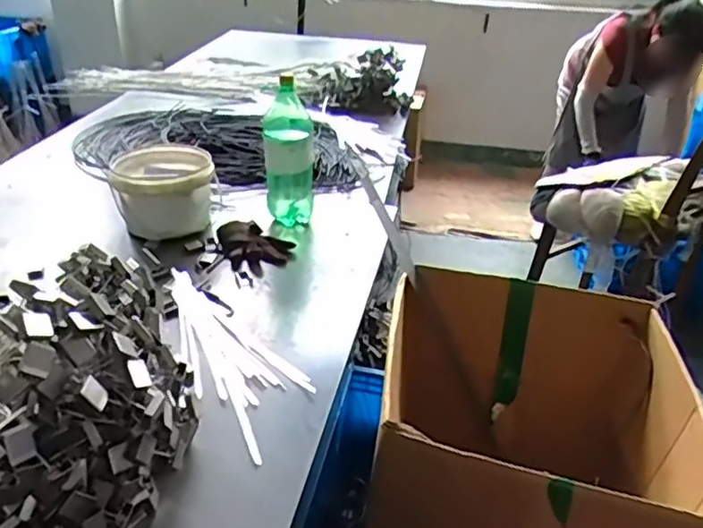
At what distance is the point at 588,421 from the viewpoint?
125.5cm

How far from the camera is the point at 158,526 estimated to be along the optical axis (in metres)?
0.750

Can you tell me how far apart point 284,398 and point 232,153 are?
105.7cm

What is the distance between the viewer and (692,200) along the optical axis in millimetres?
2007

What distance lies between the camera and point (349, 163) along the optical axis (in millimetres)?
1832

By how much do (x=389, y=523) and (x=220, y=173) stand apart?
1.086m

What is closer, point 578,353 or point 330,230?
point 578,353

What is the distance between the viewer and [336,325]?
3.827 feet

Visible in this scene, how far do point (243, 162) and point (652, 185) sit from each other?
1.379 metres

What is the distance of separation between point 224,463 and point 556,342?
2.369 feet

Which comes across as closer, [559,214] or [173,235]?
[173,235]

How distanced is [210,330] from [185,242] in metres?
0.345

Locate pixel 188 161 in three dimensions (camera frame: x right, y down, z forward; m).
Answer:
(-0.381, -0.239, 1.476)

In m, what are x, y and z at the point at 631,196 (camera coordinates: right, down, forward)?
(0.929, -0.224, 2.096)

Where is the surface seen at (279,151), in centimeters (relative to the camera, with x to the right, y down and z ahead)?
(-16.0, -25.0, 140.9)

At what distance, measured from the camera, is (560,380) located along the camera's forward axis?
127.6 centimetres

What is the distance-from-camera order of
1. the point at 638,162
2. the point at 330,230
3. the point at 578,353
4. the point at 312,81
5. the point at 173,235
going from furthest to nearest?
the point at 312,81 → the point at 638,162 → the point at 330,230 → the point at 173,235 → the point at 578,353

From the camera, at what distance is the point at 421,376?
135.5 cm

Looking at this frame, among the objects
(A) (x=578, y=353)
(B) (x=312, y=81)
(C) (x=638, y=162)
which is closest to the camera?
(A) (x=578, y=353)

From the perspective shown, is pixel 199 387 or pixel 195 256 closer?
pixel 199 387

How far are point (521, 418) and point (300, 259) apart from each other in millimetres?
580

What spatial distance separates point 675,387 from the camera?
114.8 centimetres

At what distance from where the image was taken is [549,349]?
127.7 centimetres
